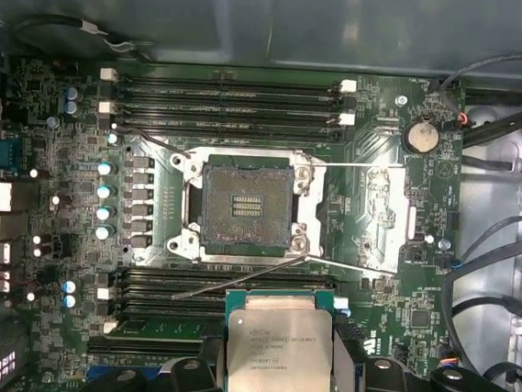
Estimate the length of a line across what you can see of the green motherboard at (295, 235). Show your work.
Physical span ≈ 28.6 cm
Edge pixels: (30, 235), (455, 235)
Apparent span = 455 − 30 = 425 px
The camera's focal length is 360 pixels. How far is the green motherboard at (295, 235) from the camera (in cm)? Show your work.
Depth = focal length × physical span / apparent span = 360 × 28.6 / 425 = 24.2 cm
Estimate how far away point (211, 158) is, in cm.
24.0
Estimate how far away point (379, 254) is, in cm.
24.5
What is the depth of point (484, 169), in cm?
26.1
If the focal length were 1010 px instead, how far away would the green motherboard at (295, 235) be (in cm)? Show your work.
Depth = focal length × physical span / apparent span = 1010 × 28.6 / 425 = 68.0 cm
